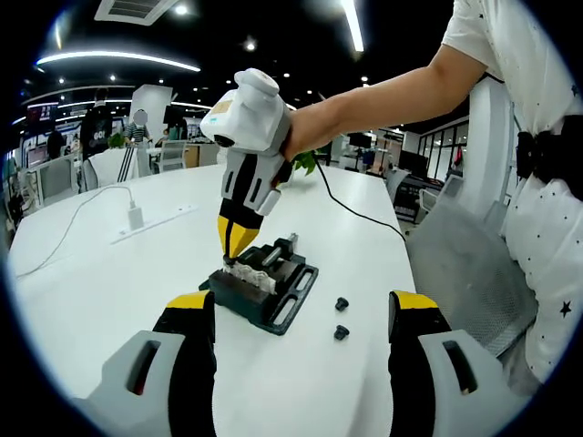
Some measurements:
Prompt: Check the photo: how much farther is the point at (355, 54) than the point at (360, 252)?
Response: 228.1 centimeters

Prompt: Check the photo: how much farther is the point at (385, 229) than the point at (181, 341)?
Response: 50.0 centimeters

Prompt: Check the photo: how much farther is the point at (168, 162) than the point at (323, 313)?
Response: 238.5 centimeters

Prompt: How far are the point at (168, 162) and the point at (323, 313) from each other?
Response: 338.8 centimeters

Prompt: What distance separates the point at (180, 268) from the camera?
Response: 26.9 centimeters

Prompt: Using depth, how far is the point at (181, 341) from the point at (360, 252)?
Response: 40.3 centimeters

